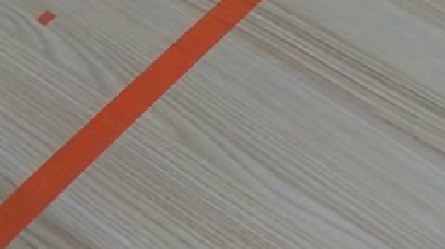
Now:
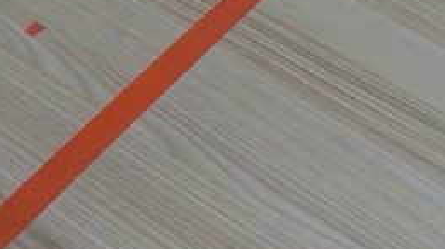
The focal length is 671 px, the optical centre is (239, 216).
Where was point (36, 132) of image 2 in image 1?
[47, 120]
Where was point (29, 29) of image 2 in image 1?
[41, 18]
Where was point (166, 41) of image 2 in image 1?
[177, 30]
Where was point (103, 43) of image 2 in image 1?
[114, 32]
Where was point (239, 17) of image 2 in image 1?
[251, 7]
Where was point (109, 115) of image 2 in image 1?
[121, 104]
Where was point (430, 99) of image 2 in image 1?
[443, 90]
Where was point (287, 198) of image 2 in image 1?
[298, 188]
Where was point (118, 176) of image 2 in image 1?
[129, 165]
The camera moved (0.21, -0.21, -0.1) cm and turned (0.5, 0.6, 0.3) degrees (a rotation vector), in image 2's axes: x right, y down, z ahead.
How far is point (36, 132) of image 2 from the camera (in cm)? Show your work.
Match in image 1: (47, 120)
Lens distortion: small
Without the rotation = (47, 120) rotated by (-0.5, -0.6, -0.3) degrees = (39, 127)
Parallax in y = 127 - 132 = -5 px, too small to triangulate
Depth: about 37.7 cm
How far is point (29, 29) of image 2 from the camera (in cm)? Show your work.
Match in image 1: (41, 18)
Lens distortion: small
Without the rotation = (41, 18) rotated by (-0.5, -0.6, -0.3) degrees = (33, 25)
Parallax in x = 33 - 29 = 4 px, too small to triangulate
Depth: about 41.2 cm
